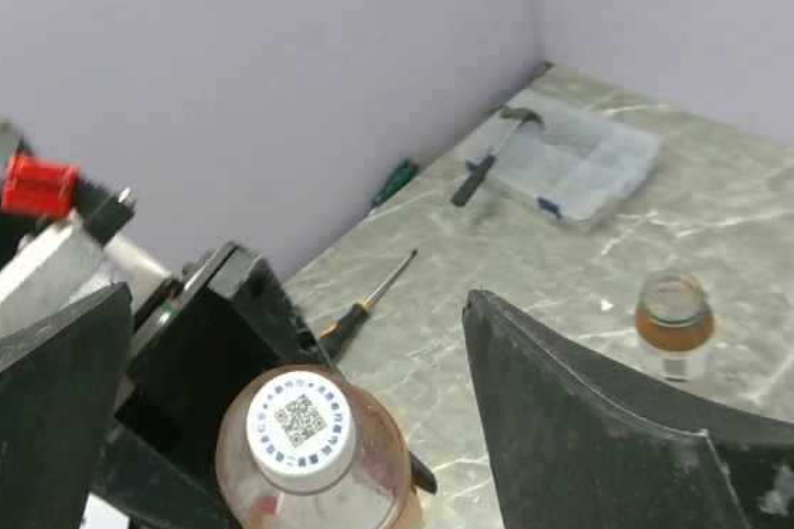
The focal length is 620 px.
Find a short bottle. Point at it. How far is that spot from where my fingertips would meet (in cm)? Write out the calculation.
Where the fingertips would meet: at (294, 299), depth ≈ 14.9 cm
Short bottle: at (313, 461), depth ≈ 16.3 cm
Ahead = object depth - fingertip depth = 16.3 - 14.9 = 1.4 cm
Right of the fingertips ≈ 0.4 cm
Down from the fingertips ≈ 4.5 cm
Straight-line distance = √(ahead² + right² + down²) = √(1.4² + 0.4² + 4.5²) = 4.7 cm
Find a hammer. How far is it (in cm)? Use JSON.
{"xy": [513, 112], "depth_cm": 77.9}
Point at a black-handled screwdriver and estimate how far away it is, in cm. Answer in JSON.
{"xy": [338, 337], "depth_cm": 71.7}
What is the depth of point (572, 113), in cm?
75.5
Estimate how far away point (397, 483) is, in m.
0.20
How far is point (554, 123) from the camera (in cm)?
75.3
